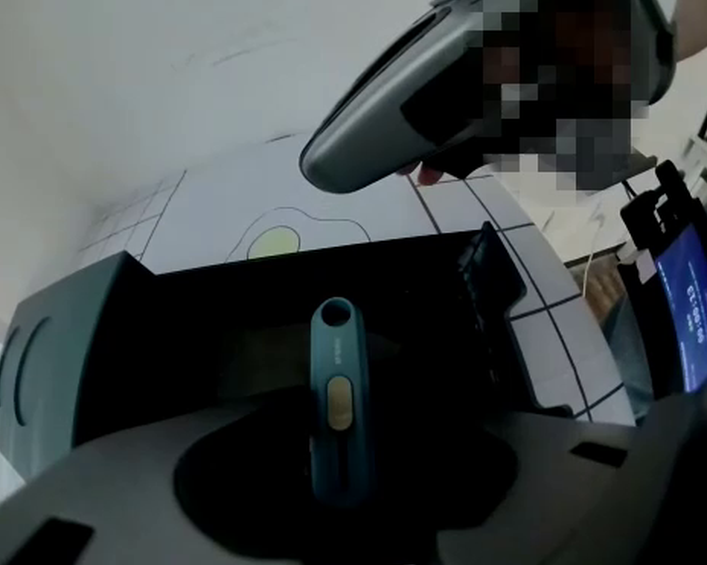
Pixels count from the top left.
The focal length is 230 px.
distance camera the open black box at (236, 309)
If something is missing from the image, reply not visible. I'd estimate 12.8 cm.
What depth would a depth sensor at the camera report for the spot at (381, 189)? 19.6 cm, roughly.
